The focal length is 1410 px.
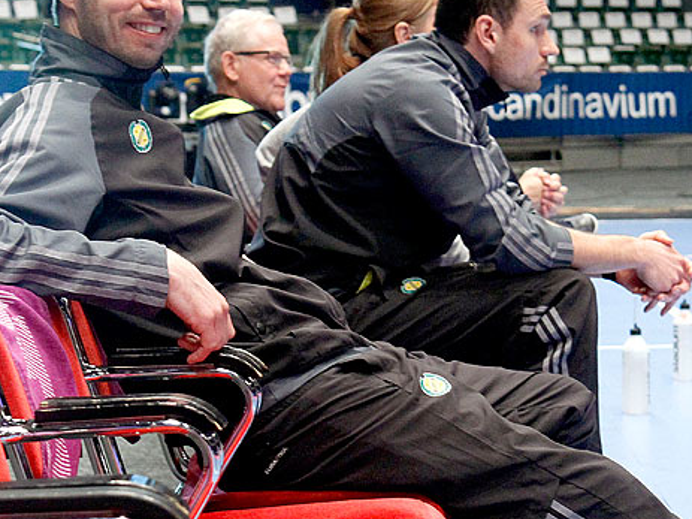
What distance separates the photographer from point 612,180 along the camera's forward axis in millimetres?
17952

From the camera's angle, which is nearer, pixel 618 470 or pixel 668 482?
pixel 618 470

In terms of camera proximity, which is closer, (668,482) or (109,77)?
(109,77)

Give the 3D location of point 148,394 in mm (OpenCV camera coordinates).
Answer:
(-322, 222, 2341)

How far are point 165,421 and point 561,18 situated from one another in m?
18.8

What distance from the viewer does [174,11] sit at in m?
2.59

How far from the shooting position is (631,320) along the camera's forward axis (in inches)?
298

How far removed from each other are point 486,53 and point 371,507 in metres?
1.36

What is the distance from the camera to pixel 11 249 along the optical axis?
88.4 inches

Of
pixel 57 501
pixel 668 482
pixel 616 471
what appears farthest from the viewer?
pixel 668 482

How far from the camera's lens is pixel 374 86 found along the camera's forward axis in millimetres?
3121

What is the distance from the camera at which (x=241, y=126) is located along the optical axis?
184 inches

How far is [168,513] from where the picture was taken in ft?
4.76

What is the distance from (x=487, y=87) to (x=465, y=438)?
4.16ft

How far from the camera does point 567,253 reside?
3.25 meters

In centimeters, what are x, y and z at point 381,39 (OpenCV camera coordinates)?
(10, -62, 405)

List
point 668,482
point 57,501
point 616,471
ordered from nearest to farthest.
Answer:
1. point 57,501
2. point 616,471
3. point 668,482

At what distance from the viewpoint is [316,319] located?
2.55 m

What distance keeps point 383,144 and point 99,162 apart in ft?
2.91

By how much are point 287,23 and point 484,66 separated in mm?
15439

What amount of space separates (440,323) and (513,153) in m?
15.7

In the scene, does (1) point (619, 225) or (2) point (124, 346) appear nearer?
(2) point (124, 346)

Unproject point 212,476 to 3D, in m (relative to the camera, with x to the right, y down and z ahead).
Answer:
(-0.19, 0.31, 2.03)
